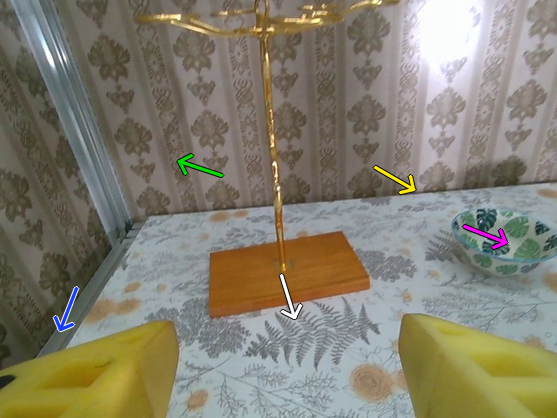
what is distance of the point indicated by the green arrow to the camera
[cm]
64.6cm
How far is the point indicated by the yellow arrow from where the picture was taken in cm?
67.7cm
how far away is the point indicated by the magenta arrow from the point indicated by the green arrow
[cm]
56.0cm
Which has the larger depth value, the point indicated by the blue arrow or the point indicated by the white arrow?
The point indicated by the blue arrow
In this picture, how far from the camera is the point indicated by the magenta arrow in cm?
48.2cm
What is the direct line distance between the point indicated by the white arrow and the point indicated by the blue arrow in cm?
34.8cm
